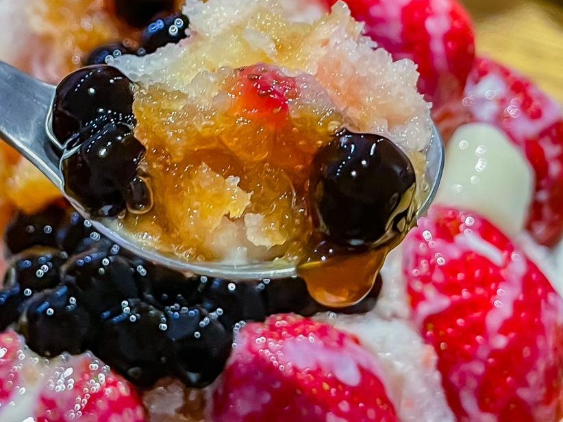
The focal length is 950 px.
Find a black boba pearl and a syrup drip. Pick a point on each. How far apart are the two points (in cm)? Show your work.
Black boba pearl: at (362, 190), depth ≈ 9.3 cm
Syrup drip: at (341, 273), depth ≈ 9.7 cm
Difference in the image plane ≈ 0.9 cm
Depth difference = 9.7 - 9.3 = 0.4 cm
Distance = √(difference in the image plane² + depth difference²) = √(0.9² + 0.4²) = 1.0 cm
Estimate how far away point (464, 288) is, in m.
0.120
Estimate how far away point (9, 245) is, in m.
0.129
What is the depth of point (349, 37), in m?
0.104
